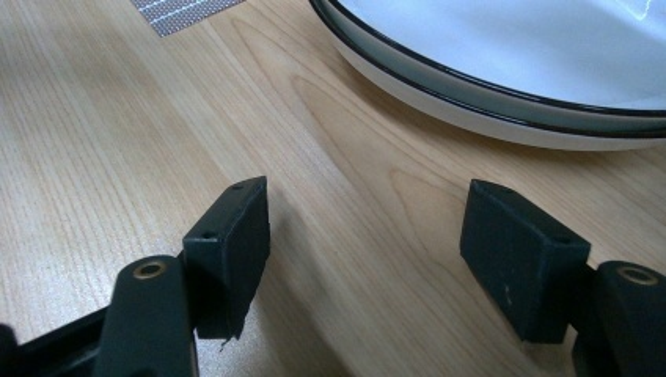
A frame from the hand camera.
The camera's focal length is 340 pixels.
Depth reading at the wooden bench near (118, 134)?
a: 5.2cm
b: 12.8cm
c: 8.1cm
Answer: b
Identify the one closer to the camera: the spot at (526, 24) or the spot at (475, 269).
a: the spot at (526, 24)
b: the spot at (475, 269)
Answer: b
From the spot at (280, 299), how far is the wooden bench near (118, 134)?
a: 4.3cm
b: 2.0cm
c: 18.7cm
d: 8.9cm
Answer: d
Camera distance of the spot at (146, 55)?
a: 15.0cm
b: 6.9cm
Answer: a
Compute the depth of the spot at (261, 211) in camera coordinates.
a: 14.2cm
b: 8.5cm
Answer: b
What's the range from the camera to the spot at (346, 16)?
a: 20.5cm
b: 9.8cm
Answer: b
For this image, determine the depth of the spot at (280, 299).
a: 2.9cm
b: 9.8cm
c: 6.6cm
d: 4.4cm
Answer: b
